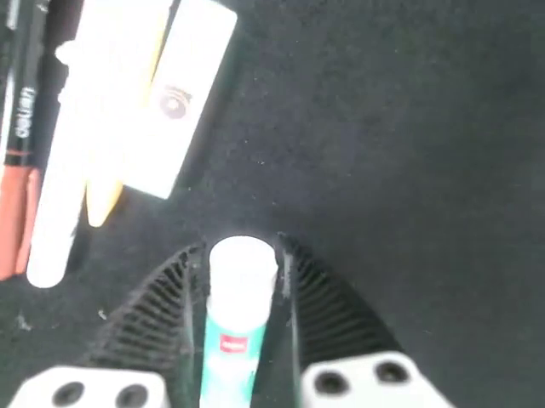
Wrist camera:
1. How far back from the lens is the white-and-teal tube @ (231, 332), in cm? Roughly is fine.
About 13 centimeters.
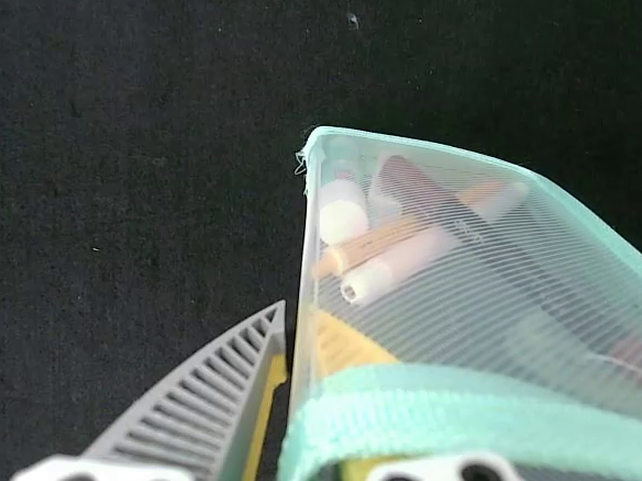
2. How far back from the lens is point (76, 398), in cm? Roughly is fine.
About 26 centimeters.
